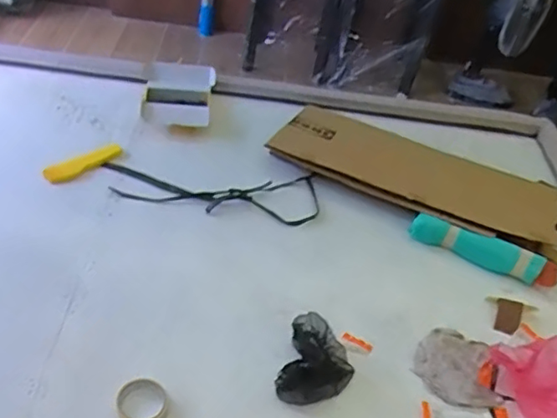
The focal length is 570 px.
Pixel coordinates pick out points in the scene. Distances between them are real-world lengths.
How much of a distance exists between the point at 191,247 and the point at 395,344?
48.6 centimetres

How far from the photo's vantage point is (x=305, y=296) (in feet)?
4.012

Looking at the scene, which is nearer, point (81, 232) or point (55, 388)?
point (55, 388)

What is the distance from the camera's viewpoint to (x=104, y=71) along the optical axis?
5.853 ft

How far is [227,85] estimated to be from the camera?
183.4 cm

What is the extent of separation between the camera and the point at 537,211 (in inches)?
57.71

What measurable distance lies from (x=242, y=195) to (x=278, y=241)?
0.552 feet

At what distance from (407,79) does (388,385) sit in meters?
1.898

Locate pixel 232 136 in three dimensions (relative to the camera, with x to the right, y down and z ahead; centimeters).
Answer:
(-12.6, -19.7, 159.0)

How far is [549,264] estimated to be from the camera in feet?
4.343

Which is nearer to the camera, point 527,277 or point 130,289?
point 130,289

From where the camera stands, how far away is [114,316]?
1.102 meters

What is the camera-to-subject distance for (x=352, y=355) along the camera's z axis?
3.647 feet

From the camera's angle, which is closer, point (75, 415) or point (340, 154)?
point (75, 415)

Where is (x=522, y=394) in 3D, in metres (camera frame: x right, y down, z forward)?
(0.459, 0.350, 1.098)

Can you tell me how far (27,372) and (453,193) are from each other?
1.089 m

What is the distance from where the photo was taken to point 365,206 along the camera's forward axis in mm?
1476

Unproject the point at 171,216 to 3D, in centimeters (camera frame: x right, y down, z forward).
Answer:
(-25.8, 1.9, 136.2)

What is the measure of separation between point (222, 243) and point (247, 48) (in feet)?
5.304

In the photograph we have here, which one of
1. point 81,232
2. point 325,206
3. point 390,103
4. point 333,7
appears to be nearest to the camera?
point 81,232

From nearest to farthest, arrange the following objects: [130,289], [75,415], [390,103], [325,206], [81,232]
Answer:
[75,415]
[130,289]
[81,232]
[325,206]
[390,103]

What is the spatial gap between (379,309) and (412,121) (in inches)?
34.72

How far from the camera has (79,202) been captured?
136.7 cm
